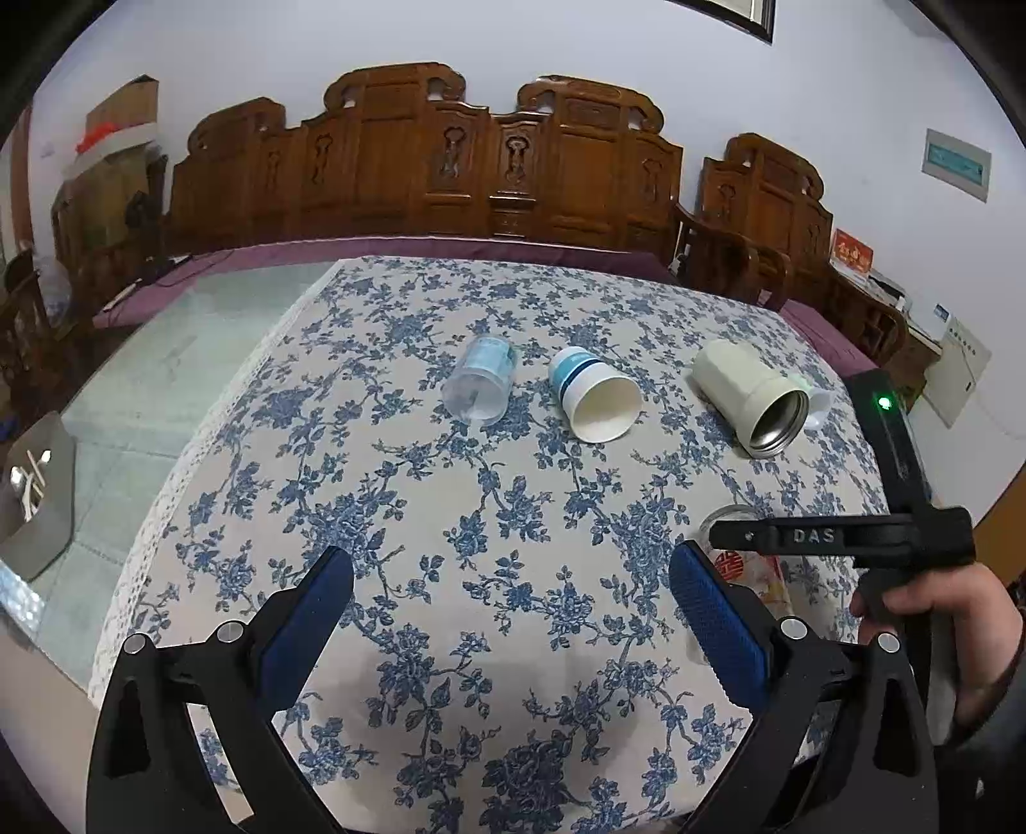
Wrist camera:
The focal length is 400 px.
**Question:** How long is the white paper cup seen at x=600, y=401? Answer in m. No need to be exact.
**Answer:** Approx. 0.10 m.

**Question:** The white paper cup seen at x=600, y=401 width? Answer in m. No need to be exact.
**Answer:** Approx. 0.07 m.

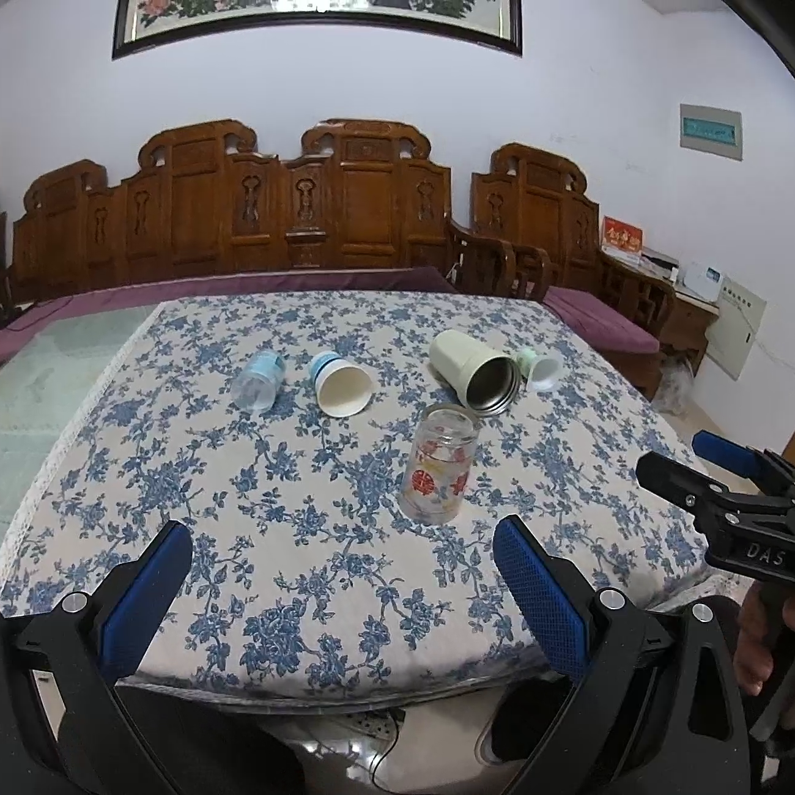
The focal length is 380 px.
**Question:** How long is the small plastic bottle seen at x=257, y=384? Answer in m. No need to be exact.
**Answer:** Approx. 0.09 m.

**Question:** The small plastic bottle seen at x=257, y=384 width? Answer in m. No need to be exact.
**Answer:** Approx. 0.05 m.

